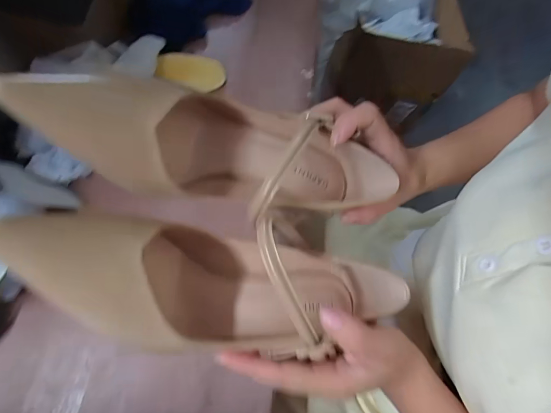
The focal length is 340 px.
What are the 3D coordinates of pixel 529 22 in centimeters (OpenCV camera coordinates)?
(122.6, -89.1, 171.4)

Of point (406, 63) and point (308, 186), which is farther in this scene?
point (406, 63)

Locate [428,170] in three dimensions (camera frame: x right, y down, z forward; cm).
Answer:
(14.5, -3.4, 33.4)

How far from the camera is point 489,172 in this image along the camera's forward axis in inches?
11.63

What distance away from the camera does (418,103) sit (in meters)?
1.19

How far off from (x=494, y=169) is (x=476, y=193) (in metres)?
0.02

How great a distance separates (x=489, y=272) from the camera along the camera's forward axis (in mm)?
249

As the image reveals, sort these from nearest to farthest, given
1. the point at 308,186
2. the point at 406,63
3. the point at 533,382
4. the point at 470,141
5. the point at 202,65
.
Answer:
the point at 533,382 < the point at 308,186 < the point at 470,141 < the point at 202,65 < the point at 406,63

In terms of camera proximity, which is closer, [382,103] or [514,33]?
[382,103]

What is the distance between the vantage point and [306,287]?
27.5cm

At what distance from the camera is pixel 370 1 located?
1.10 metres

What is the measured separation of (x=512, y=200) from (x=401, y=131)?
3.651 feet

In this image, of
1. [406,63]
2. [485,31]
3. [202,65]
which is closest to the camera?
[202,65]

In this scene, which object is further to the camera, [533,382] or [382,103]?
[382,103]

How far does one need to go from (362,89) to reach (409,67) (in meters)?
0.15

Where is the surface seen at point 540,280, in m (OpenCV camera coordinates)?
(0.162, 0.045, 0.217)

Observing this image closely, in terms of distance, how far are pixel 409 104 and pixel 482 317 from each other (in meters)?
1.09

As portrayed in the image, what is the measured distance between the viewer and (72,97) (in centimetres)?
17.5

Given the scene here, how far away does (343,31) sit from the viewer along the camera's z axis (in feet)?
3.10

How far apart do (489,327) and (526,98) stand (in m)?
0.28

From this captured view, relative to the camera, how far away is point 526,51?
5.812ft

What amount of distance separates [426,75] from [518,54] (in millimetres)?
1051

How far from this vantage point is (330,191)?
0.30 metres
